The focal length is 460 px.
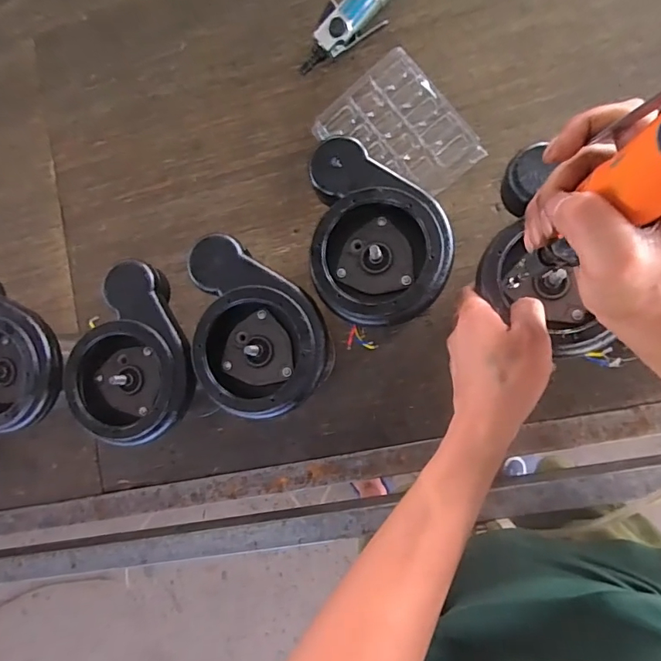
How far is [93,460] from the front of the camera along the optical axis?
617 millimetres

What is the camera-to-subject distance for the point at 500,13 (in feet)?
1.883

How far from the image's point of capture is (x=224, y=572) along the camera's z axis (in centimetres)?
137.0

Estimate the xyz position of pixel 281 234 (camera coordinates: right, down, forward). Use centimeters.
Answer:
(-6.4, -12.2, 60.0)

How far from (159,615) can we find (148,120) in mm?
1520

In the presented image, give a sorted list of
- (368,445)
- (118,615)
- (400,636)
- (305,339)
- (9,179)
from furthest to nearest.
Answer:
(118,615)
(9,179)
(368,445)
(305,339)
(400,636)

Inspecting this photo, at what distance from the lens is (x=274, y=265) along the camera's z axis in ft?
1.976

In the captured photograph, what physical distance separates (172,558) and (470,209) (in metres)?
0.578

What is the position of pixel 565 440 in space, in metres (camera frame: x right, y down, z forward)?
(0.266, 0.125, 0.512)

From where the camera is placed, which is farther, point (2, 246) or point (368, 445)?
point (2, 246)

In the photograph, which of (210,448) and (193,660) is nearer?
(210,448)

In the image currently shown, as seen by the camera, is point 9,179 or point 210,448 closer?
point 210,448

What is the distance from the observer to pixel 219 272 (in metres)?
0.411

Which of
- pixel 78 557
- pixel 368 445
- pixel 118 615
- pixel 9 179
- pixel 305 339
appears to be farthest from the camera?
pixel 118 615

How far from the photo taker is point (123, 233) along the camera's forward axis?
633 millimetres

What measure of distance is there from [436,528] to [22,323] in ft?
1.383

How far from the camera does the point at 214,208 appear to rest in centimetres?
58.6

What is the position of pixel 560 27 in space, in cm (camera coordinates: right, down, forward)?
(26.4, -34.5, 54.9)

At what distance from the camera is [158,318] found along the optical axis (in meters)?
0.423

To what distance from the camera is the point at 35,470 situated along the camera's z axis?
62.5 cm

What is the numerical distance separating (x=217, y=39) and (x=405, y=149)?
0.297 metres

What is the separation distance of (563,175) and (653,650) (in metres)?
0.279

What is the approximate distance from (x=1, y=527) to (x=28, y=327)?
0.400 m
